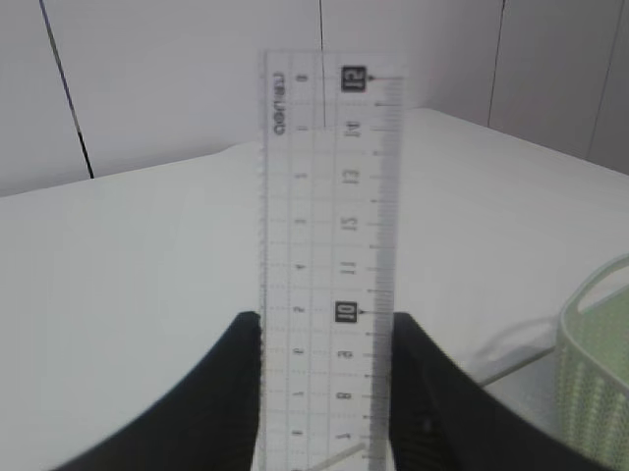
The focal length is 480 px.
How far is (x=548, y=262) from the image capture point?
467mm

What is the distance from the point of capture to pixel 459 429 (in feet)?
0.23

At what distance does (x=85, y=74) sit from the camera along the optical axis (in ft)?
2.19

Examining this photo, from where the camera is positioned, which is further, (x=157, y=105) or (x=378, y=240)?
(x=157, y=105)

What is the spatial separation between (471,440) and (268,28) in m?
0.77

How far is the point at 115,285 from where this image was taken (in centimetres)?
47.0

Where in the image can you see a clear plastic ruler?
[329,255]

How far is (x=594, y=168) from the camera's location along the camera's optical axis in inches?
25.70

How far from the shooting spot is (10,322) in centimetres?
42.8

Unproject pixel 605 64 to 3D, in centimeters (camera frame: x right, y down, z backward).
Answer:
(65.5, -35.1, -110.2)

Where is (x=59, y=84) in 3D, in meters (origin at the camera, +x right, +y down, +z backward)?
(-0.347, -0.183, -0.661)

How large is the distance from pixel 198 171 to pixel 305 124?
0.64 m

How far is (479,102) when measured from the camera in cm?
100.1

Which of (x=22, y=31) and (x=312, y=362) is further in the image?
(x=22, y=31)

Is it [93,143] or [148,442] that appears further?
[93,143]

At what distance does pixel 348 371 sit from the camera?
0.370 ft

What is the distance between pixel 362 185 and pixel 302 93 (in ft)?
0.08

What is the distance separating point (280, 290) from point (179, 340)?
315 mm
